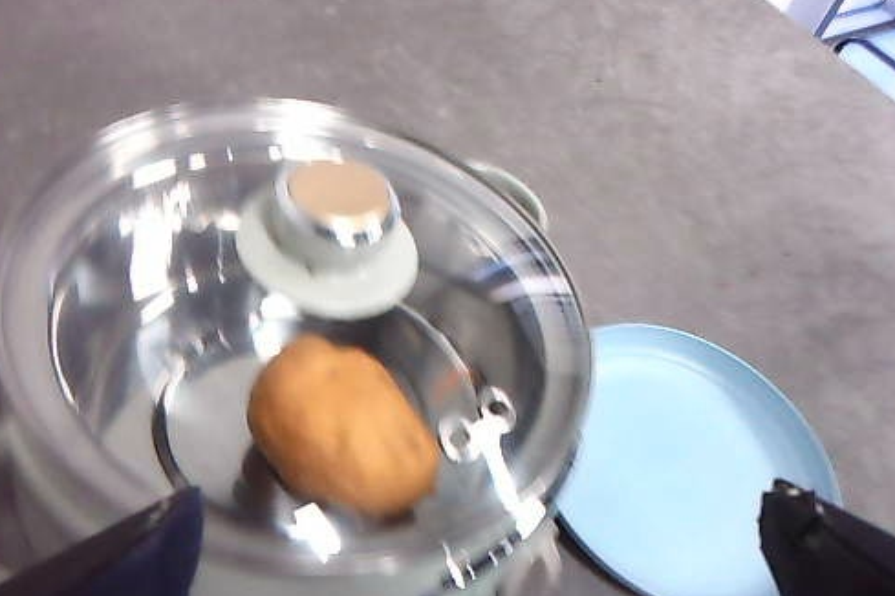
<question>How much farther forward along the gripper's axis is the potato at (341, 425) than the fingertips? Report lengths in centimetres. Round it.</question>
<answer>Something like 21 centimetres.</answer>
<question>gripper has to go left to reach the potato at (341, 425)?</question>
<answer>Yes</answer>
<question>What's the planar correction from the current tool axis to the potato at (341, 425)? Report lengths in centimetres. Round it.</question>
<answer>Shift 6 centimetres to the left and 9 centimetres down.</answer>
